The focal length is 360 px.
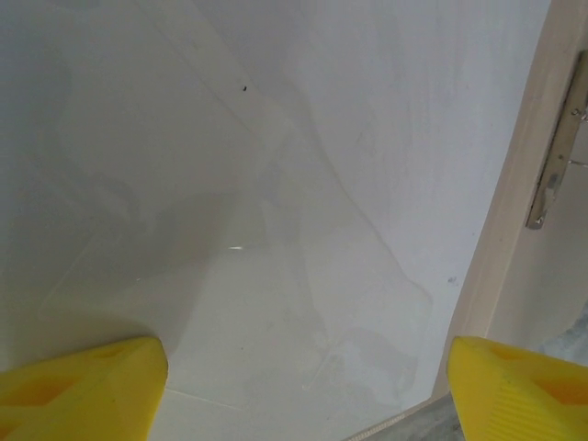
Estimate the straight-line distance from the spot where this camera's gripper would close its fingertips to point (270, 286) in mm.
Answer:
25

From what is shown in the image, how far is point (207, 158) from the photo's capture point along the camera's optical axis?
8.8 cm

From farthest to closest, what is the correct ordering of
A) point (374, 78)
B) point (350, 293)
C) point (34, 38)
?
point (350, 293) > point (374, 78) > point (34, 38)

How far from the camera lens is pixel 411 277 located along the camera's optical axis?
0.157m

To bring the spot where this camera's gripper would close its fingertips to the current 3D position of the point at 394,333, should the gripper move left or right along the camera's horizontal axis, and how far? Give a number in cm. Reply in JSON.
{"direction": "right", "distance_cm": 4.2}

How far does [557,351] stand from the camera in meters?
0.355

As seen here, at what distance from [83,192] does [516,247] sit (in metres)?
0.222

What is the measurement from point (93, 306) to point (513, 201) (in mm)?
200

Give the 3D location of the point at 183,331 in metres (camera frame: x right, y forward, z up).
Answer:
(-0.031, 0.097, -0.030)

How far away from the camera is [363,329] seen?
0.146 meters

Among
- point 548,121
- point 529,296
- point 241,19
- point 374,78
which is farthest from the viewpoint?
point 529,296

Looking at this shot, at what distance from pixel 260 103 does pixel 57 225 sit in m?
0.054

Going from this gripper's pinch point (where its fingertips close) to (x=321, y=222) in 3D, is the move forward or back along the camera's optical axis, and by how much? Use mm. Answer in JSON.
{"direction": "forward", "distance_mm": 23}

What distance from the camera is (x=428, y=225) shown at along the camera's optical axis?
15.4 centimetres

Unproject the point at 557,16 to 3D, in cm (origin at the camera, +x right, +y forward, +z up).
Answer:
(12.3, 17.0, 9.7)

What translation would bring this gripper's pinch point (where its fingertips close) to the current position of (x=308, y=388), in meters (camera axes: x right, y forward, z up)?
(0.002, 0.043, -0.028)

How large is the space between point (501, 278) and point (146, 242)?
0.202 m

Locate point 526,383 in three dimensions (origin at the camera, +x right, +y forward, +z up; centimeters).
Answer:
(4.2, 6.5, -3.0)

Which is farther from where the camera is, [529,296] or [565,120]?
[529,296]

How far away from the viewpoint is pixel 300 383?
13.2 cm

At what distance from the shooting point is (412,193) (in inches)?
5.55

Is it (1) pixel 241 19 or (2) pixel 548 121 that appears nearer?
(1) pixel 241 19

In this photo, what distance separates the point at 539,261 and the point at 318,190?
0.211 metres

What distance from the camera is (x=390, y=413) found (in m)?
0.181

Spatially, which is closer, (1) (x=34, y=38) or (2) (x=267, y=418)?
(1) (x=34, y=38)

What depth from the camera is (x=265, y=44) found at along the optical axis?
8.9 centimetres

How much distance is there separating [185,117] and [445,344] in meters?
0.180
